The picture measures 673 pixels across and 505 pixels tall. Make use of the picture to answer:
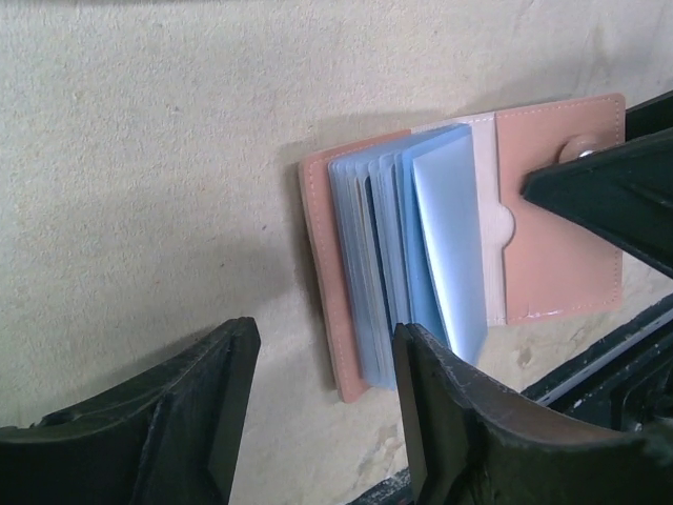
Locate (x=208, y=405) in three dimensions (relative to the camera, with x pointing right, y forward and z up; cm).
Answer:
(-2.7, 9.7, -3.3)

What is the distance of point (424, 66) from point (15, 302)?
167mm

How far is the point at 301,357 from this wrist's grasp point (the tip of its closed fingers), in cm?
4.0

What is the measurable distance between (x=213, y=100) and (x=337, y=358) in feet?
0.352

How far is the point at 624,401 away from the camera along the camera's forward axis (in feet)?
1.095

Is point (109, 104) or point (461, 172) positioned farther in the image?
point (461, 172)

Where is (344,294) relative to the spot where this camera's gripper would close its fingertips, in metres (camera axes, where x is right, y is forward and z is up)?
(0.007, 0.030, 0.009)

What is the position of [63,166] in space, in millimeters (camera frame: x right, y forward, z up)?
(-76, 128, 24)

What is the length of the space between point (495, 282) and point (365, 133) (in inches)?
3.81

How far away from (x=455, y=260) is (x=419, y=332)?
0.059 metres

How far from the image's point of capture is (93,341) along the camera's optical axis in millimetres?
141

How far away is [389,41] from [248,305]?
0.115 m

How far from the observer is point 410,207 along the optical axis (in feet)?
0.512

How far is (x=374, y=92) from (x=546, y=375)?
219mm

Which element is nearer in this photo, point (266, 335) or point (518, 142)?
point (266, 335)

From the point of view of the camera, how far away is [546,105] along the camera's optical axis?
0.193 metres

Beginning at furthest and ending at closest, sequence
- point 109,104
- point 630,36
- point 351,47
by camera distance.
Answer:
1. point 630,36
2. point 351,47
3. point 109,104

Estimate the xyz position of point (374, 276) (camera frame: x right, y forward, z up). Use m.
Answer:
(0.014, 0.168, -0.009)

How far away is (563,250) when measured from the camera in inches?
8.27

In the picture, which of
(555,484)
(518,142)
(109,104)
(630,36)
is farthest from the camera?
(630,36)

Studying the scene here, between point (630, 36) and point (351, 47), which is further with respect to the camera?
point (630, 36)

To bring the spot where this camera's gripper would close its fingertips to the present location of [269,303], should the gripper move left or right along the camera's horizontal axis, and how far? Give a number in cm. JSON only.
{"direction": "left", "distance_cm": 2.1}

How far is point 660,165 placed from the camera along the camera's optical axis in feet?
0.544

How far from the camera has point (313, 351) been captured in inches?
7.34

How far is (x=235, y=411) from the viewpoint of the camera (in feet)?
0.394

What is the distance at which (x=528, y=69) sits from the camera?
221mm

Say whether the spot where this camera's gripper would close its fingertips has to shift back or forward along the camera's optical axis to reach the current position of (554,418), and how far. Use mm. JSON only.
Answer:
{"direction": "back", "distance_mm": 75}
